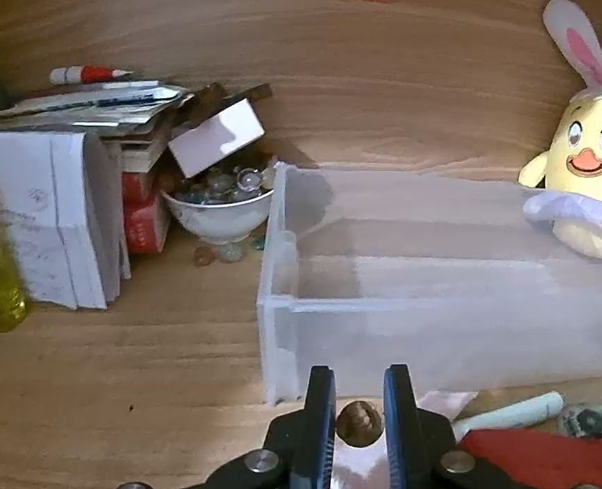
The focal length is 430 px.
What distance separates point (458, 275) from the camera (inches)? 13.5 in
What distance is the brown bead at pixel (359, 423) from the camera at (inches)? 4.5 in
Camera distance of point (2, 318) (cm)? 26.4 cm
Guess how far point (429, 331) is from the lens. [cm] 20.5 cm
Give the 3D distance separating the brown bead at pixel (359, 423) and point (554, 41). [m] 0.448 m
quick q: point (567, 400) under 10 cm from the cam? no
